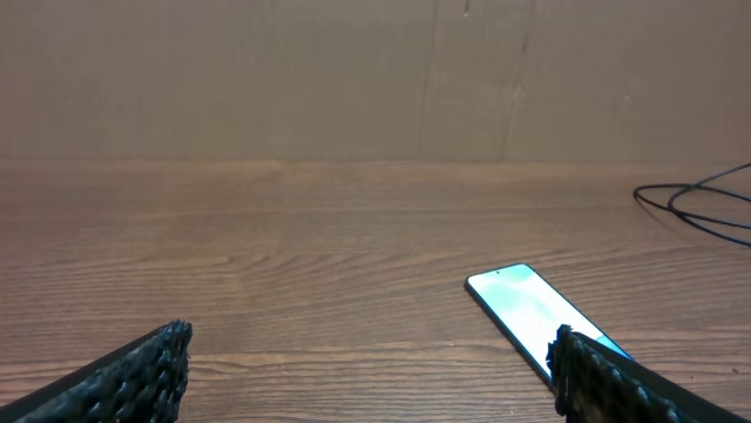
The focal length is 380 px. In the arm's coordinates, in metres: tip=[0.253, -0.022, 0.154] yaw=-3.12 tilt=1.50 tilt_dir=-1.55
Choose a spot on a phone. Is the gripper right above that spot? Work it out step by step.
Phone: pixel (522, 303)
Where the gripper would land: below the image
Offset right in the image ≈ 0.142 m
Offset up in the image ≈ 0.189 m
Image right, in the arm's axes = (cos(yaw), sin(yaw)) = (cos(-3.12), sin(-3.12)) = (-1.000, -0.022)
Image up, in the arm's axes = (-sin(yaw), cos(yaw)) = (0.022, -1.000)
Move = offset right × image right + offset up × image up = 0.142 × (-1.000, -0.022) + 0.189 × (0.022, -1.000) = (-0.138, -0.192) m
New position = tip + move = (0.253, -0.022) + (-0.138, -0.192) = (0.115, -0.214) m
Length of the move = √((-0.138)² + (-0.192)²) = 0.236 m
Lined up (within 0.02 m)? 0.236 ≥ 0.02, so no
